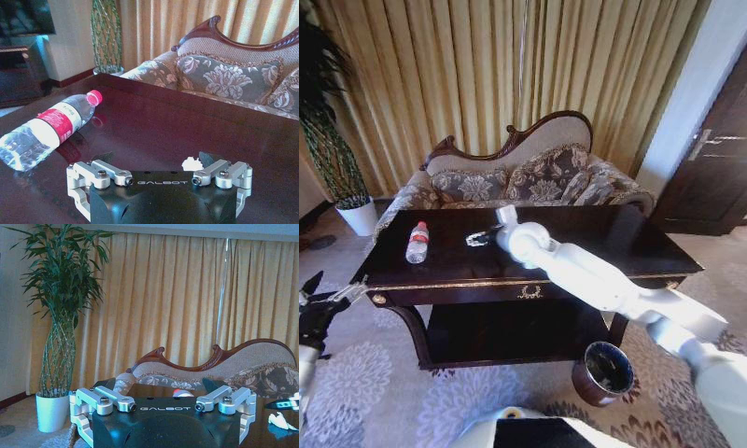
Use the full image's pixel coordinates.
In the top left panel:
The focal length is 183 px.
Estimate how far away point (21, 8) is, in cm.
173.2
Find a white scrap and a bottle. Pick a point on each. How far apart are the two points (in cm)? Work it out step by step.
White scrap: pixel (191, 163), depth ≈ 27.9 cm
Bottle: pixel (48, 128), depth ≈ 28.6 cm
Gap across the image ≈ 22.9 cm
Depth gap = 28.6 − 27.9 = 0.7 cm
Total distance = √(gap across the image² + depth gap²) = √(22.9² + 0.7²) = 22.9 cm
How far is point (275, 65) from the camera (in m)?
1.159
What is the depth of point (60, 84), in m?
2.426
